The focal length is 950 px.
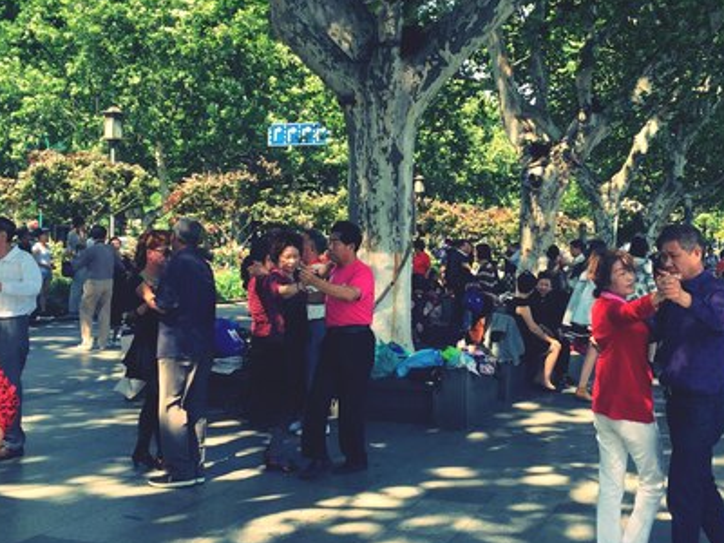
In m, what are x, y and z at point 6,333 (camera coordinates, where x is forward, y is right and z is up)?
(7.61, -2.71, -0.47)

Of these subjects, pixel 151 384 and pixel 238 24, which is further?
pixel 238 24

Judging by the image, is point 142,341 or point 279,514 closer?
point 279,514

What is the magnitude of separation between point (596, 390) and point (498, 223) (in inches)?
1495

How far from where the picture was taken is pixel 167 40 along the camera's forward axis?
34.5 meters

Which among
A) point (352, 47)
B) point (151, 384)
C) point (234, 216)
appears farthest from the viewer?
point (234, 216)

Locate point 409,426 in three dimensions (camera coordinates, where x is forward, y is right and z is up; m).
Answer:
(9.39, 0.47, -1.50)

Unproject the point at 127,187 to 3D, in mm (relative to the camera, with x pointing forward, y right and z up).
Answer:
(30166, -7231, 2629)

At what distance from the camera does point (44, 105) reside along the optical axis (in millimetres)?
37667

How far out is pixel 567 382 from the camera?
40.7ft

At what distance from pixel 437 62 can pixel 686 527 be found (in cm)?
618

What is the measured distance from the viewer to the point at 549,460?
26.3 feet

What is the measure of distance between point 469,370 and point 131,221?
4210 centimetres

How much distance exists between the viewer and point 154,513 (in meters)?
6.48

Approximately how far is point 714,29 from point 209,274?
12189 millimetres

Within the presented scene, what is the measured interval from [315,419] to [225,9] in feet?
79.5

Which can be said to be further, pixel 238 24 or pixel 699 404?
pixel 238 24

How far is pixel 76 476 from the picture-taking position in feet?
24.3

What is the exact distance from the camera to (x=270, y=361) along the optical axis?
783cm

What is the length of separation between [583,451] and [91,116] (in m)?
33.6

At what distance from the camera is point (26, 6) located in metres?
36.3

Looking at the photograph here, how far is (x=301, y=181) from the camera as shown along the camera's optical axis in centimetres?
3636

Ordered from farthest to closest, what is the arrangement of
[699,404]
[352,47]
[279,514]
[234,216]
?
1. [234,216]
2. [352,47]
3. [279,514]
4. [699,404]
